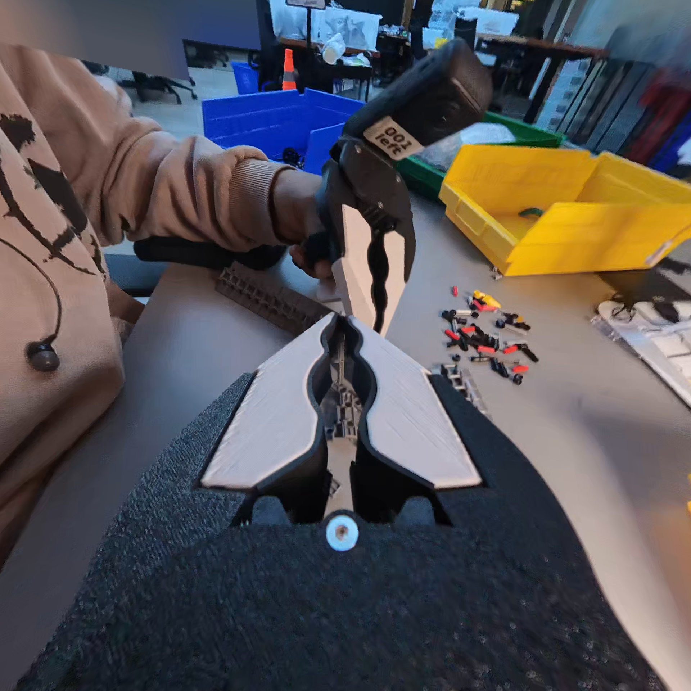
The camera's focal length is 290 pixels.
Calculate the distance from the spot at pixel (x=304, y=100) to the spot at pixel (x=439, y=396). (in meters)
0.773

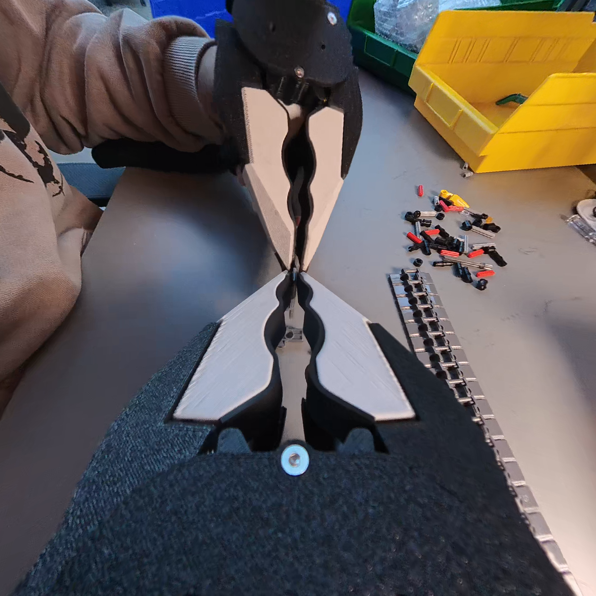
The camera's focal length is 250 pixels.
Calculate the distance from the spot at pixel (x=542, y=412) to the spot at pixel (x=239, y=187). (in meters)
0.328

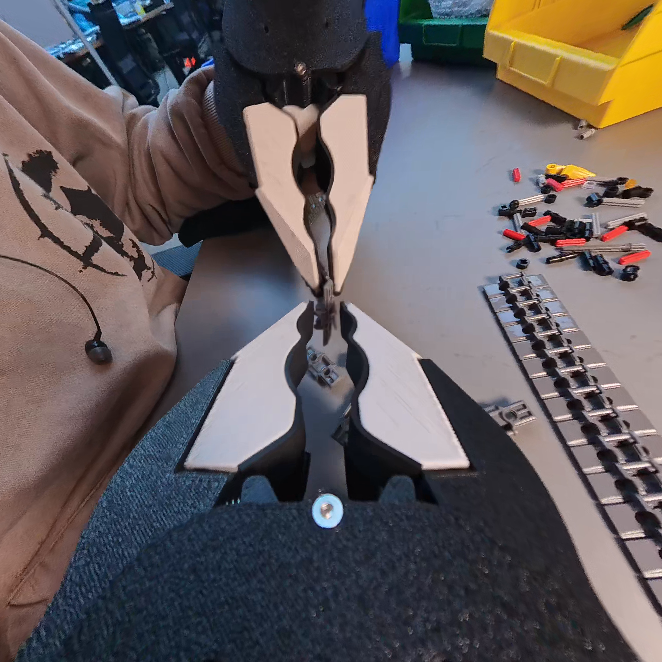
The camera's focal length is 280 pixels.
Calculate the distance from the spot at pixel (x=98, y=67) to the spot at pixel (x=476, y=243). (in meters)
3.643

